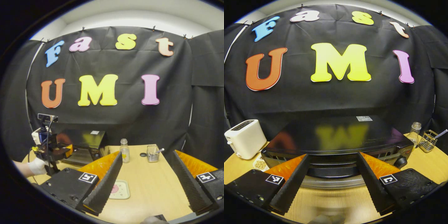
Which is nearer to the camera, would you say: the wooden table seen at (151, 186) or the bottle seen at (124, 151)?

The wooden table, it seems.

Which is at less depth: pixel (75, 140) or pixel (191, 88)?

Pixel (75, 140) sits closer.

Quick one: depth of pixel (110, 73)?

It's 31.5 in away.

